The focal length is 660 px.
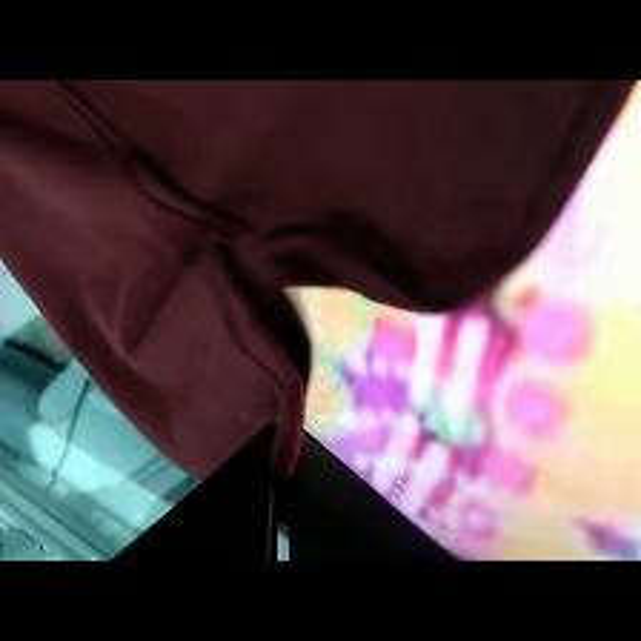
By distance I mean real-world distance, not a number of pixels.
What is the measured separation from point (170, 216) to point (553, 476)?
0.151 metres

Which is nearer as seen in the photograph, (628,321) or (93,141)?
(628,321)

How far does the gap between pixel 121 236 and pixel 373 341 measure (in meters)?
0.106

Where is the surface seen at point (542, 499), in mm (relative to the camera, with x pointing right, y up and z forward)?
(80, -43, 199)

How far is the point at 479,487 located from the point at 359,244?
3.50 inches

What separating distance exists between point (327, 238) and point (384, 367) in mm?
47

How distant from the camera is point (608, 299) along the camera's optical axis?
0.158m

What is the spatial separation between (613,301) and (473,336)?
37 millimetres

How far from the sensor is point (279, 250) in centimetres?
21.0

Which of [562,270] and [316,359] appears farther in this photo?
[316,359]

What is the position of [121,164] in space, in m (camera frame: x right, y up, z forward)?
(-0.055, 0.067, 0.229)

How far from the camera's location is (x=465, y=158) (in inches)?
6.26

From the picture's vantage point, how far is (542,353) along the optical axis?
0.572 feet

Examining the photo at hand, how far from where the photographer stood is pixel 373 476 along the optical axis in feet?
0.825

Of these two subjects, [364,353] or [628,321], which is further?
[364,353]

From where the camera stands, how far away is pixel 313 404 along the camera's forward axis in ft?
0.825

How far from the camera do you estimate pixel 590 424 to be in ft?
0.576

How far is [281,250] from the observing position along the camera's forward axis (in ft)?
0.689

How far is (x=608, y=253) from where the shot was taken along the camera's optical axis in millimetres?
153

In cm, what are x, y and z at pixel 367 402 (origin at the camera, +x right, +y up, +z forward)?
(3.1, -1.6, 23.0)

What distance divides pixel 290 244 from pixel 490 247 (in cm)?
6.6
